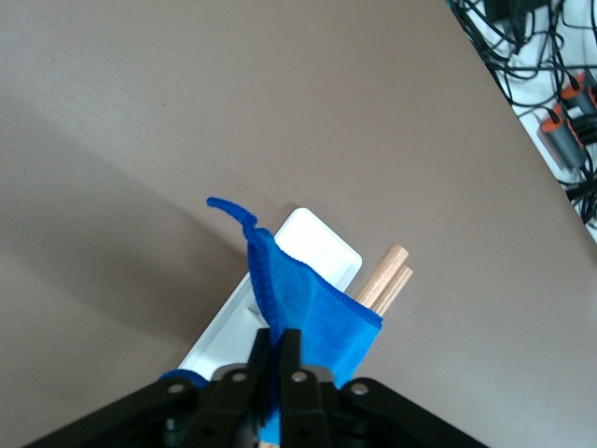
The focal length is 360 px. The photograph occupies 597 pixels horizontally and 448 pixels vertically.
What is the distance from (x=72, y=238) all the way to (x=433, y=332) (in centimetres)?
44.7

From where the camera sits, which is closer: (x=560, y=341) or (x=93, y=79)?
(x=93, y=79)

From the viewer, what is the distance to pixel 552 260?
0.60 m

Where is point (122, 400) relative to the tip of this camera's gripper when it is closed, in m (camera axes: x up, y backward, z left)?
(0.011, 0.058, 0.043)

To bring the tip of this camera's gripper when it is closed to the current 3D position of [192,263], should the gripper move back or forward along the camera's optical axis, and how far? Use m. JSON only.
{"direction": "forward", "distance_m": 0.180}

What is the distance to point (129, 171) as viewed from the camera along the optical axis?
0.31 meters

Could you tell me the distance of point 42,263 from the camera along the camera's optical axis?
29.0 centimetres

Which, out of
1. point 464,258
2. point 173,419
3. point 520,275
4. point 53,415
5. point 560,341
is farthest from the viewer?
point 560,341

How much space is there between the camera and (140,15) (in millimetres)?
299

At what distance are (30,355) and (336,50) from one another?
40.1 cm

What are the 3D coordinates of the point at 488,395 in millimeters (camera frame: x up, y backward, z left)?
(-268, -575, -300)

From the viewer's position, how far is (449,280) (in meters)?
0.50

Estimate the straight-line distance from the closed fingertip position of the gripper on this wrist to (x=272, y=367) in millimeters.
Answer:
24

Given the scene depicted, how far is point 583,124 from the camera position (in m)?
0.54

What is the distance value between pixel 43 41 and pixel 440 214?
45.0cm

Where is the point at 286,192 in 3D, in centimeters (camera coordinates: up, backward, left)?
(3.7, -37.7, 1.5)

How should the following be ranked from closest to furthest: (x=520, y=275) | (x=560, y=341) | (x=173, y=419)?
1. (x=173, y=419)
2. (x=520, y=275)
3. (x=560, y=341)

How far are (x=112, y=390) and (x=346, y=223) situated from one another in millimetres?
285

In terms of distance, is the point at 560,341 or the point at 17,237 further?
the point at 560,341

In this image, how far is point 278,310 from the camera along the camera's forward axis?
0.488 feet

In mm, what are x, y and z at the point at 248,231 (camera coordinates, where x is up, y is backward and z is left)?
(-1, -160, 23)

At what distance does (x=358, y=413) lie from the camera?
10.4 centimetres

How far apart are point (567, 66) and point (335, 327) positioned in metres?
0.61

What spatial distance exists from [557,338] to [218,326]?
621mm

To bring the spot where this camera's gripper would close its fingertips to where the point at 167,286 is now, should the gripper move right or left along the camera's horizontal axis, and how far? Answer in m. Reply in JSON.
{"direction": "left", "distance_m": 0.115}

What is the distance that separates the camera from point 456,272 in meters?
0.51

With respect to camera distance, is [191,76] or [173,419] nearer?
[173,419]
